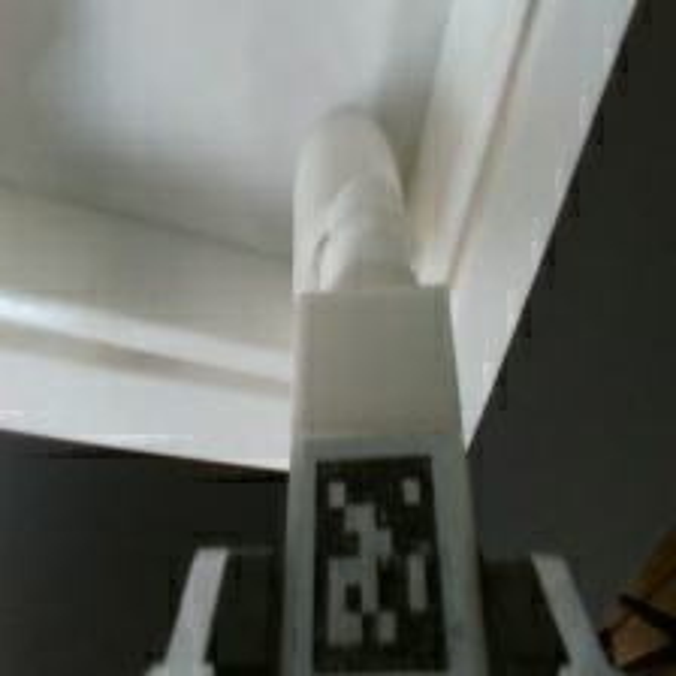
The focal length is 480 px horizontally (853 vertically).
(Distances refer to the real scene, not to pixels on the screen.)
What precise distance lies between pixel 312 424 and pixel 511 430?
0.497 feet

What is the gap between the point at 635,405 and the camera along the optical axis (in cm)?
20.7

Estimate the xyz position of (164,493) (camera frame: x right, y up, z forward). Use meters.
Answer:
(-0.077, -0.039, 0.206)

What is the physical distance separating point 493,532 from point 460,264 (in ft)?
0.435

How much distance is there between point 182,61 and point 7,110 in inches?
1.98

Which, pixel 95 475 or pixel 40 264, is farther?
pixel 95 475

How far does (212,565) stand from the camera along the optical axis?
0.259ft

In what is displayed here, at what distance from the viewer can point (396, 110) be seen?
0.465ft

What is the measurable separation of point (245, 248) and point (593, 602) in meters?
0.234

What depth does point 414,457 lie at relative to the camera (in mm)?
75

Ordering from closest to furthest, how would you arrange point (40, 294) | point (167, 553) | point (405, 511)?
point (405, 511)
point (40, 294)
point (167, 553)

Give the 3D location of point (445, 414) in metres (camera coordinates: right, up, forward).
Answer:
(0.017, -0.008, 0.078)

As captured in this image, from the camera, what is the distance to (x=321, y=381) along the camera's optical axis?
0.080m

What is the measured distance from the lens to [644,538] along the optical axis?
251mm

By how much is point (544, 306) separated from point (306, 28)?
0.350ft

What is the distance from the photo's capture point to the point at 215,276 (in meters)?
0.149

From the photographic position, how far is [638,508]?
239 millimetres

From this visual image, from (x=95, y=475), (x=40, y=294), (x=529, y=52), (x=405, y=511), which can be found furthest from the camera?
(x=95, y=475)

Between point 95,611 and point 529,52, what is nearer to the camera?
point 529,52

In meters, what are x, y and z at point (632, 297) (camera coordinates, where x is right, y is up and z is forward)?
(0.109, 0.008, 0.181)

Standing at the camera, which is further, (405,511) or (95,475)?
(95,475)

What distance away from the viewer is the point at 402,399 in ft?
0.257

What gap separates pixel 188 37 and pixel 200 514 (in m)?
0.126
